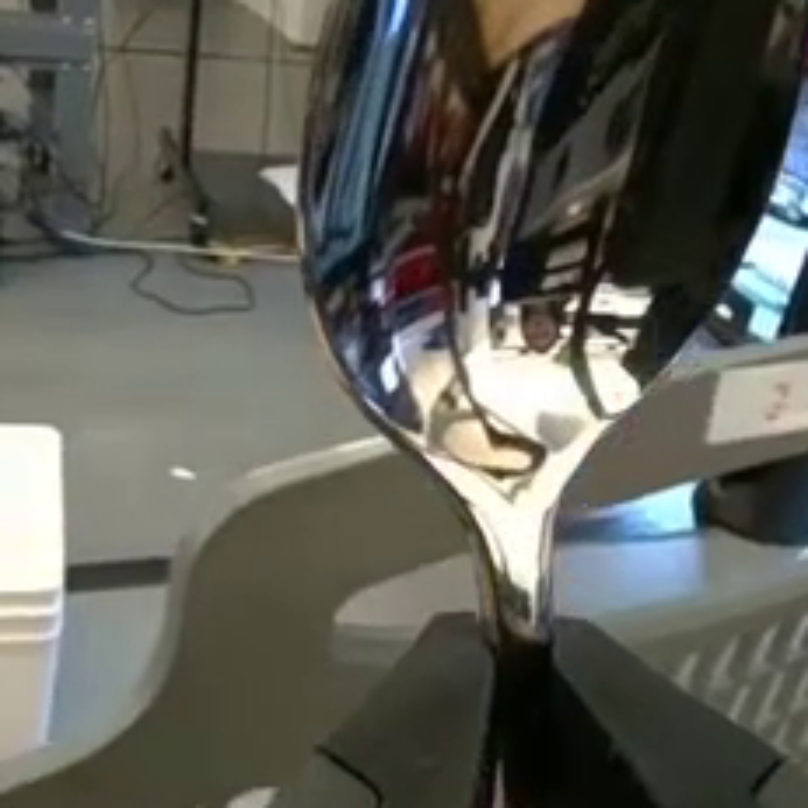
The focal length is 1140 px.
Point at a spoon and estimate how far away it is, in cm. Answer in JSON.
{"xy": [561, 50], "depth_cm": 8.8}
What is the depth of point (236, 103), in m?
3.792
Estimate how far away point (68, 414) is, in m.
2.189
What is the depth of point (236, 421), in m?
2.275
